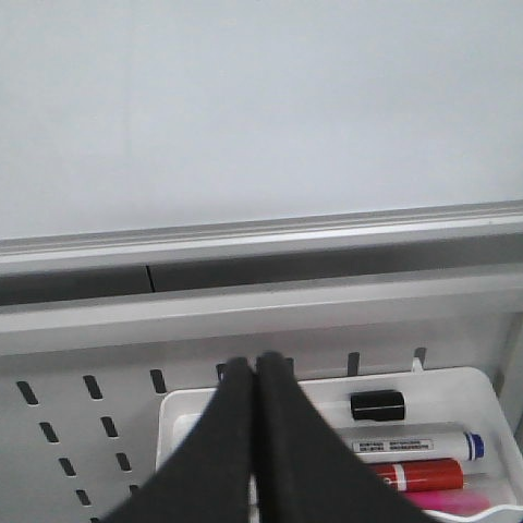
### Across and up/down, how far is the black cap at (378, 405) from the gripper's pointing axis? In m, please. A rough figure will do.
0.08 m to the right / 0.14 m down

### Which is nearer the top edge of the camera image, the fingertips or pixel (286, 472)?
the fingertips

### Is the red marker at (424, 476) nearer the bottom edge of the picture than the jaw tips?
yes

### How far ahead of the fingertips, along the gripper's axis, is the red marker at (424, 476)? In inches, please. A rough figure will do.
approx. 6 in

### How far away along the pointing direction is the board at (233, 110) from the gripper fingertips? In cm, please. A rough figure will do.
approx. 15 cm

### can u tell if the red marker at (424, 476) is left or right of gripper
right

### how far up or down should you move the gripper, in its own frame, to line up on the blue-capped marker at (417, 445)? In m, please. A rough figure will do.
0.15 m down

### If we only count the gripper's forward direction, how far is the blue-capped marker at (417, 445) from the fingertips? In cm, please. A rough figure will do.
approx. 16 cm

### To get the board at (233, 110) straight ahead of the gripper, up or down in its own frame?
up

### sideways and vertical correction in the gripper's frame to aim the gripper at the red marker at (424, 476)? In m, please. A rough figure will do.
0.10 m to the right / 0.16 m down

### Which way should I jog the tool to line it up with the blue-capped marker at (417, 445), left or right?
right

